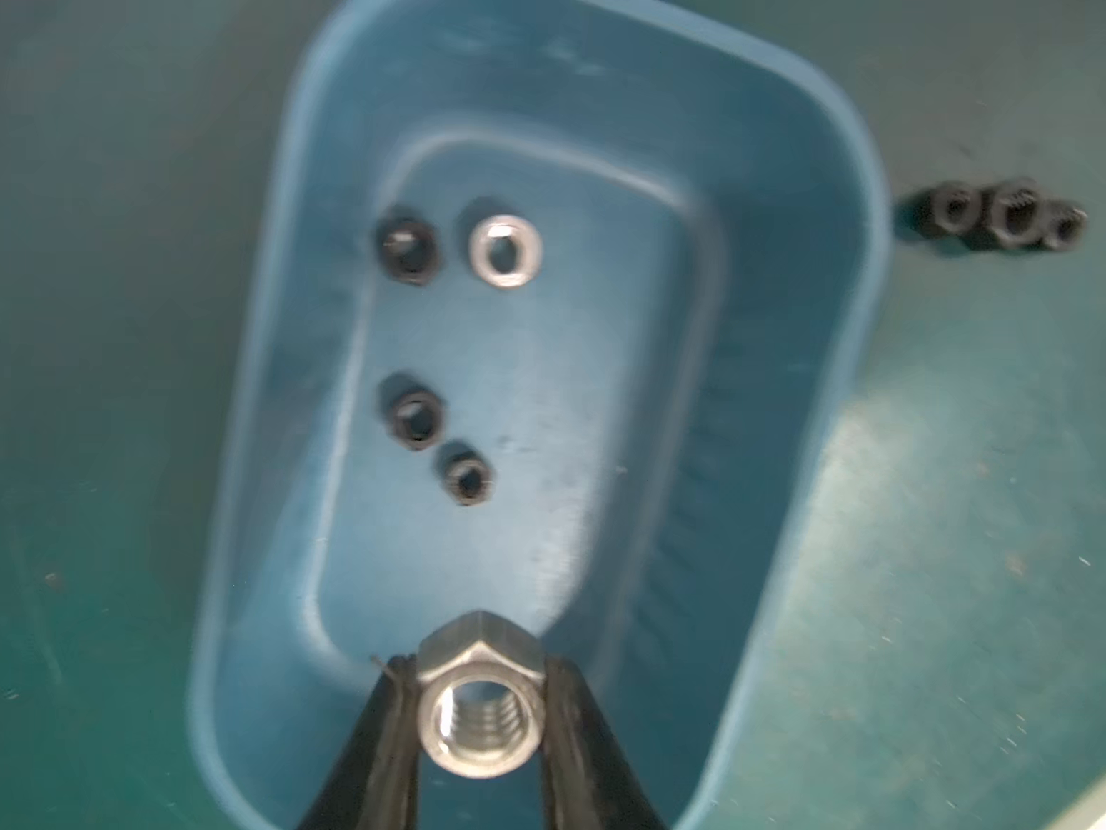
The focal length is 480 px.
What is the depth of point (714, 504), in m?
0.17
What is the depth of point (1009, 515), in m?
0.22
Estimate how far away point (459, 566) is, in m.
0.20
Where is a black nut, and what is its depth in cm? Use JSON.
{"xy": [407, 242], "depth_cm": 17.7}
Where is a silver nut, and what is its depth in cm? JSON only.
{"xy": [478, 662], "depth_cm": 8.3}
